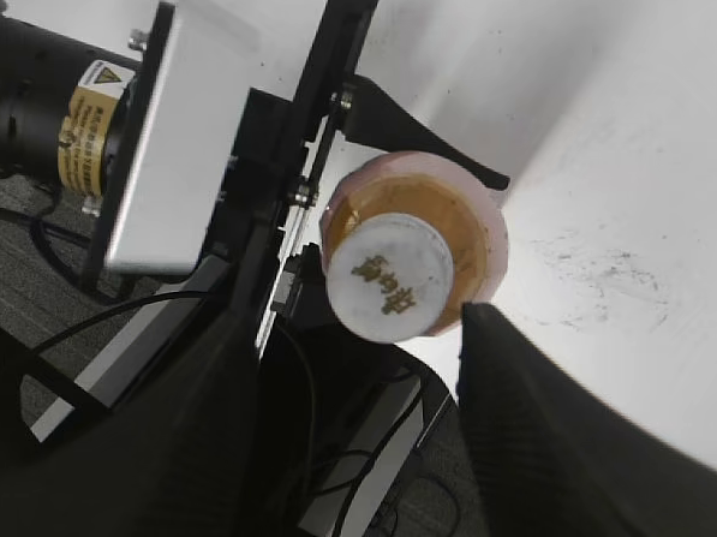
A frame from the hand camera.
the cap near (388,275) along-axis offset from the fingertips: 2.3 cm.
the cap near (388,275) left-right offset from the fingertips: 0.7 cm right.
